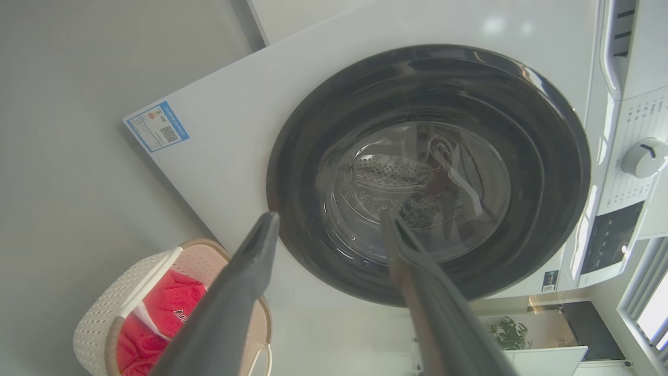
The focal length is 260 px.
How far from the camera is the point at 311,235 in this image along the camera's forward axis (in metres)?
0.482

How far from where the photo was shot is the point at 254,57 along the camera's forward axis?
35.1 centimetres

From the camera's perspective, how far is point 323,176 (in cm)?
42.5

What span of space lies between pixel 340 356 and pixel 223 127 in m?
1.131

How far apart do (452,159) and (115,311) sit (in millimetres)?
499

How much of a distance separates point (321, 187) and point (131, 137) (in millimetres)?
385

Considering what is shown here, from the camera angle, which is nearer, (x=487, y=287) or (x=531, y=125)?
(x=531, y=125)

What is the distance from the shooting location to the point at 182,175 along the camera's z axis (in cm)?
50.0

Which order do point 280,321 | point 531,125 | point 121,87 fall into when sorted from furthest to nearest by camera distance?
point 280,321
point 121,87
point 531,125

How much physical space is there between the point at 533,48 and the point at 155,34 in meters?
0.740

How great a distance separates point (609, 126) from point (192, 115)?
610 mm

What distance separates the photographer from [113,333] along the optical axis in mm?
283

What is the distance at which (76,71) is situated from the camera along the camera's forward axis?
1.341 feet

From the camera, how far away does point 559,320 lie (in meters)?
3.453

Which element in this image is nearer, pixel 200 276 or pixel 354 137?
pixel 354 137

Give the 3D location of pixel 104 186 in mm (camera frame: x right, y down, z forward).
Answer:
(-388, -24, 422)

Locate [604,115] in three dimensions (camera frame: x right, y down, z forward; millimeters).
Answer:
(355, -112, 315)

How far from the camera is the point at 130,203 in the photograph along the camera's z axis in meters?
0.459

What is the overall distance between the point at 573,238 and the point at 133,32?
958 mm

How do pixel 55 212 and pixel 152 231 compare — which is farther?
pixel 152 231

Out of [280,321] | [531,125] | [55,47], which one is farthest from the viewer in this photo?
[280,321]

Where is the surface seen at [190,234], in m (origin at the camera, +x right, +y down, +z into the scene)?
(-0.317, 0.075, 0.567)

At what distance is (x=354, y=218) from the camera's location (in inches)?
19.35
